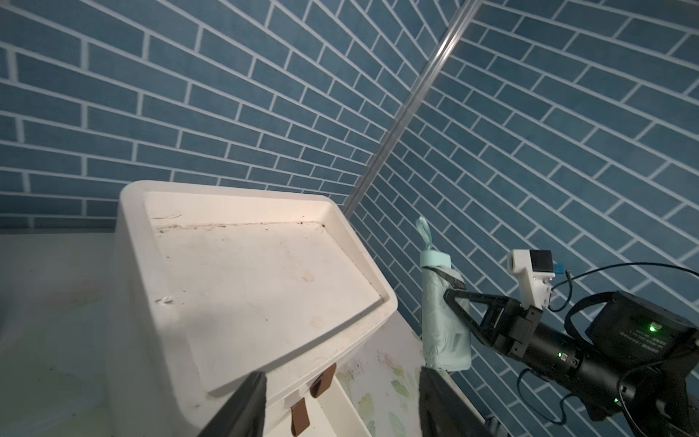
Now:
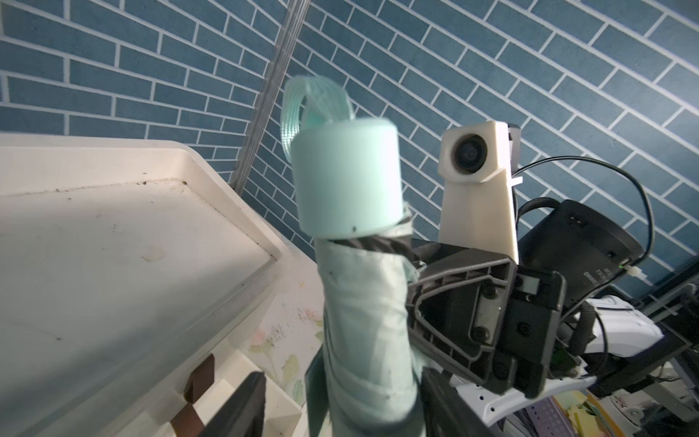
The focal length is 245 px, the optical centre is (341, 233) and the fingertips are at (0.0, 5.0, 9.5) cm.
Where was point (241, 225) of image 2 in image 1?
[360, 266]
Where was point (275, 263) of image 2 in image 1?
[385, 303]
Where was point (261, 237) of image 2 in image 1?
[375, 279]
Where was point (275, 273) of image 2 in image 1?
[385, 311]
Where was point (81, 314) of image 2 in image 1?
[274, 308]
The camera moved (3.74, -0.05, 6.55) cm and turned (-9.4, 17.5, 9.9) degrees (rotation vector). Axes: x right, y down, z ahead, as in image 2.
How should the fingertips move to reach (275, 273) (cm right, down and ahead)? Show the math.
Same point in image 1: (385, 311)
Lens distortion: small
With the camera's turn undone = (385, 311) rotated by (9.4, -17.5, -9.9) degrees = (318, 266)
Parallax in x = 318 - 275 = 43 px
Pixels from centre = 318 - 341 = -23 px
Depth = (focal length · move right - pixels from centre · move ahead) / parallax = (245 · 3.74 - (-23) · 6.55) / 43 = (916.3 - (-150.65)) / 43 = 1066.95 / 43 = 24.8 cm
Right of the camera ≈ -6.7 cm
Down from the camera ≈ 3.7 cm
From the fingertips = (right, down, depth) - fingertips = (-6.7, 3.7, 24.8) - (0.0, 5.0, 9.5) = (-6.7, -1.3, 15.3) cm
Between the fingers? no
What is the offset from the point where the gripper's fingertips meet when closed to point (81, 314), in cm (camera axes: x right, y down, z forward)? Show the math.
Same point in image 1: (274, 308)
Lens distortion: small
With the camera's turn undone = (274, 308) rotated by (9.4, -17.5, -9.9) degrees = (201, 291)
Parallax in x = 201 - 81 = 120 px
Pixels from centre = 201 - 341 = -140 px
Depth = (focal length · move right - pixels from centre · move ahead) / parallax = (245 · 3.74 - (-140) · 6.55) / 120 = (916.3 - (-917)) / 120 = 1833.3 / 120 = 15.3 cm
Right of the camera ≈ -16.3 cm
Down from the camera ≈ 4.6 cm
From the fingertips = (right, down, depth) - fingertips = (-16.3, 4.6, 15.3) - (0.0, 5.0, 9.5) = (-16.3, -0.4, 5.8) cm
Between the fingers? no
